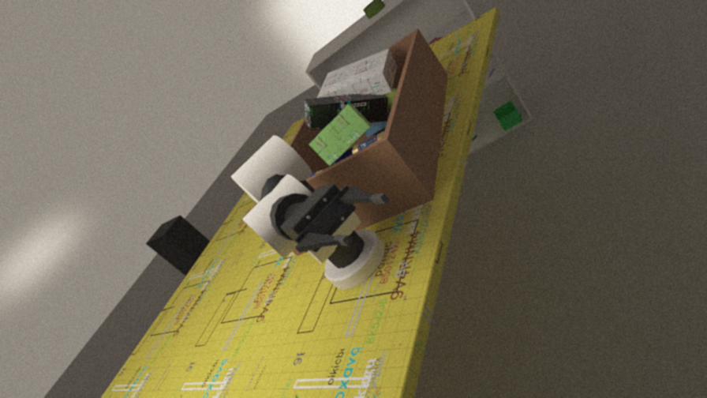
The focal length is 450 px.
Is it the box at pixel (x=340, y=134) or the surface at (x=400, y=143) that's farther from the camera? The box at pixel (x=340, y=134)
Is the surface at (x=506, y=213) farther from the camera than the surface at (x=441, y=98), or is it the other way around? The surface at (x=506, y=213)
Can you tell how far the surface at (x=391, y=35) is from the camera? Around 2439 millimetres
please estimate depth for the surface at (x=662, y=396) Around 1109 millimetres
